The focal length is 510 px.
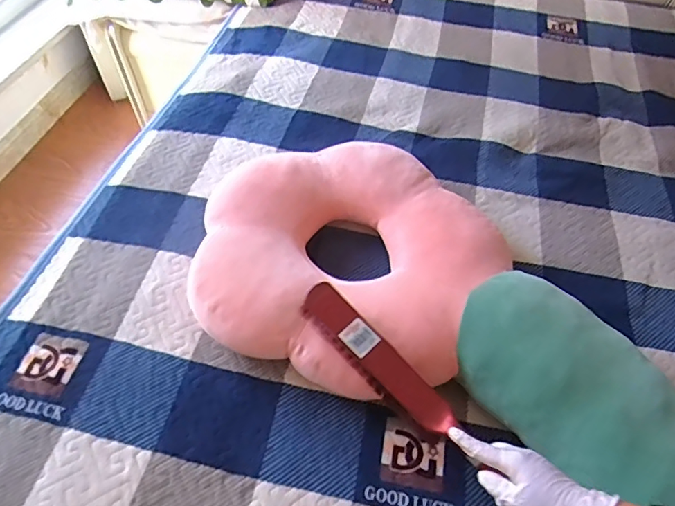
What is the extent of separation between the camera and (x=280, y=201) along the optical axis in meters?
0.905

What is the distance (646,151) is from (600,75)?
30.8cm

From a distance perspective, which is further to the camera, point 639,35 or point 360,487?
point 639,35

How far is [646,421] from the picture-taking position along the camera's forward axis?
25.10 inches

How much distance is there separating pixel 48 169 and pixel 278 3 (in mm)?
1092

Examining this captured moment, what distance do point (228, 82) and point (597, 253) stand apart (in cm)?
92.2

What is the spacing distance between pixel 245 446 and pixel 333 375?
158mm

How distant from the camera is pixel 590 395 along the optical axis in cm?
66.5

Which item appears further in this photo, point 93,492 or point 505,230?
point 505,230

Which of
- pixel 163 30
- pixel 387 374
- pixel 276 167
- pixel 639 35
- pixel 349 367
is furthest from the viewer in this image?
pixel 163 30

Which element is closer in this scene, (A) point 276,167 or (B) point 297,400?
(B) point 297,400

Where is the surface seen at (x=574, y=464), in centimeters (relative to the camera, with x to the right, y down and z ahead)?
(32.0, 28.6, 64.7)

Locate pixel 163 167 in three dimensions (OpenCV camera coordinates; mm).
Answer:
(-362, -178, 1105)

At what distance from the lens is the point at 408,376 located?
2.080 ft

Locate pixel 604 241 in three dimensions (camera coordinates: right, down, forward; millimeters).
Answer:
(535, -24, 964)

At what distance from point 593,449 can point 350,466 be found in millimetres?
334

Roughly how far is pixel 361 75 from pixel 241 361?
813 mm

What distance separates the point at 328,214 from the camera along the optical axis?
941mm

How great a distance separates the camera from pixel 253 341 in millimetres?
777

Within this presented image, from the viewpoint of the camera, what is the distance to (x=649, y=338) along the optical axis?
2.733 feet

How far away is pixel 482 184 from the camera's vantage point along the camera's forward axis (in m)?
1.069

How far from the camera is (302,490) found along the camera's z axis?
2.278 feet

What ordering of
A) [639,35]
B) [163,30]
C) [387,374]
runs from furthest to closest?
[163,30]
[639,35]
[387,374]
